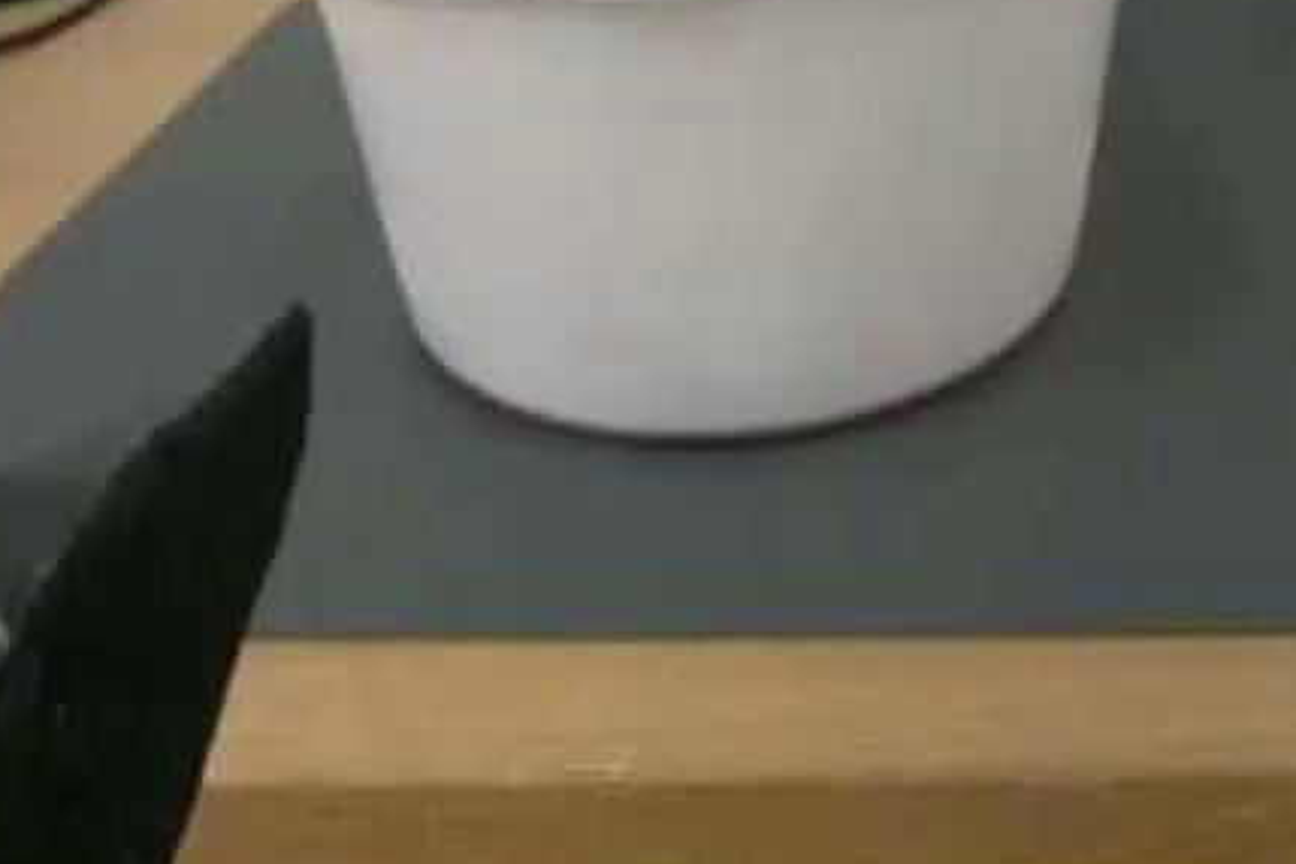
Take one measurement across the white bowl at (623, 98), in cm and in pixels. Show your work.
Physical size ~ 17.9 cm
Endpoints: (351, 119), (1107, 61)
Size in the image = sqrt((1107 - 351)**2 + (119 - 61)**2) = 758 px
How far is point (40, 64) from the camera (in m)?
0.629
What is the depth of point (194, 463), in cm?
10.5
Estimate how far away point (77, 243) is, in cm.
47.4
